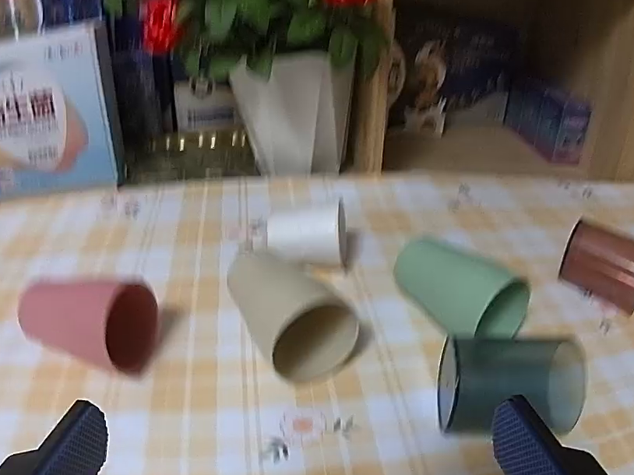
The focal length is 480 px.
Moving the green cup located at column 466, row 292 horizontally to reach the red cup located at column 103, row 324: right or left? left
Is the green cup located at column 466, row 292 narrow enough to fit between fingers with a 15 cm opening? Reply YES or NO. YES
